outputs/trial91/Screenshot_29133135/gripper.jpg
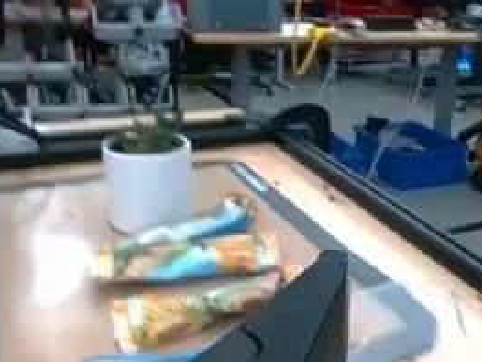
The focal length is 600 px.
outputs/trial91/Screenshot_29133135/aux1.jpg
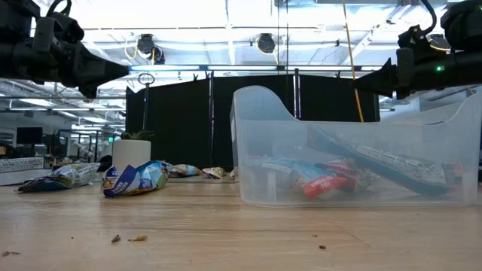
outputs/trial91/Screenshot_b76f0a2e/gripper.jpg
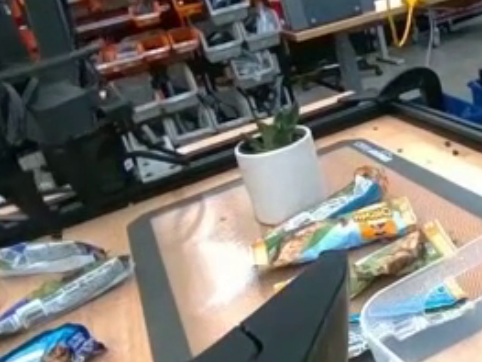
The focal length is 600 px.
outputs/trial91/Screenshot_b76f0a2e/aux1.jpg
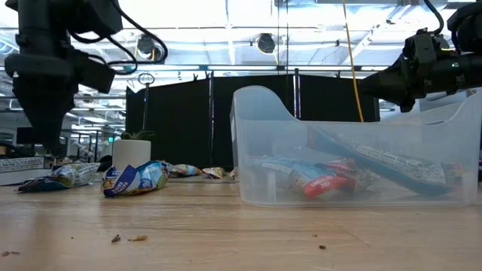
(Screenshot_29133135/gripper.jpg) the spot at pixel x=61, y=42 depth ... 2.3 meters
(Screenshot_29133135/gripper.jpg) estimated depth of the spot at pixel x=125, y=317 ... 0.4 meters
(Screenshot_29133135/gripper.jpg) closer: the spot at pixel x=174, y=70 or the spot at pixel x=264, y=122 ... the spot at pixel x=264, y=122
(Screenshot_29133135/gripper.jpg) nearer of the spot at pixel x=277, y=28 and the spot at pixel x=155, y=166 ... the spot at pixel x=155, y=166
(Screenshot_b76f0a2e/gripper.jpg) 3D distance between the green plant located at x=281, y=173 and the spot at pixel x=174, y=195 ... 0.2 meters
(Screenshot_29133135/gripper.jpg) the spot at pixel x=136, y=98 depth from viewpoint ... 2.4 meters
